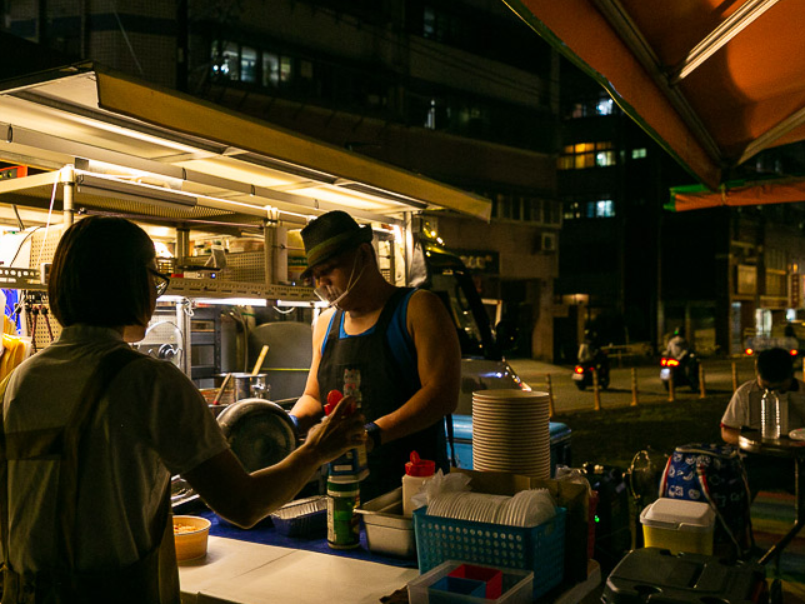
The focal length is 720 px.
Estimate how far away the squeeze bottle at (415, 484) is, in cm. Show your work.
Edge pixels: (433, 460), (403, 515)
True size ≈ 24.3 cm
Size in the image = √((433 - 403)² + (515 - 460)²) = 63 px
Distance from the camera = focal length · true size / size in the image = 720 · 24.3 / 63 = 277.7 cm
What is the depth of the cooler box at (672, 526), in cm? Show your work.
Edge pixels: (640, 522), (715, 522)
True size ≈ 35.2 cm
Size in the image = 715 - 640 = 75 px
Distance from the camera = focal length · true size / size in the image = 720 · 35.2 / 75 = 337.9 cm
